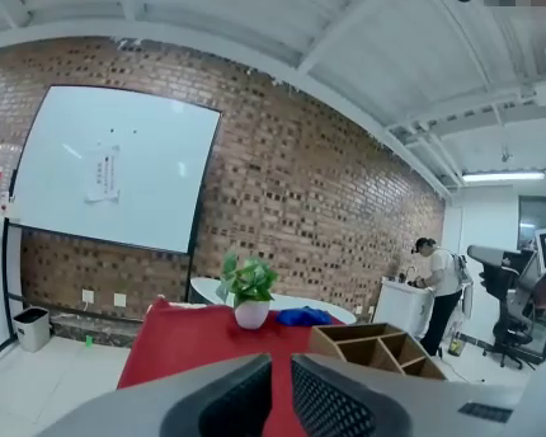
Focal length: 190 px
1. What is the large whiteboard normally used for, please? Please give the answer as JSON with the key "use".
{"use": "writing and drawing with erasable markers"}
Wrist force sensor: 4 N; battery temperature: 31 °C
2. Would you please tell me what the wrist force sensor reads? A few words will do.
It reads 4 N.
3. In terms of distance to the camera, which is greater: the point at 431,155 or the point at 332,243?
The point at 431,155
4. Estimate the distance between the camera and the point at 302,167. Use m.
About 2.19m
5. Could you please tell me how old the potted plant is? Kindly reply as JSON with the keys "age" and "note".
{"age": null, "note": "The plant's age can't be told from the photo."}
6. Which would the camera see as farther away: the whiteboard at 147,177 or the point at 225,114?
The point at 225,114
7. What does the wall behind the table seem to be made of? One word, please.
Brick
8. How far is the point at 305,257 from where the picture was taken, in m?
About 2.17m
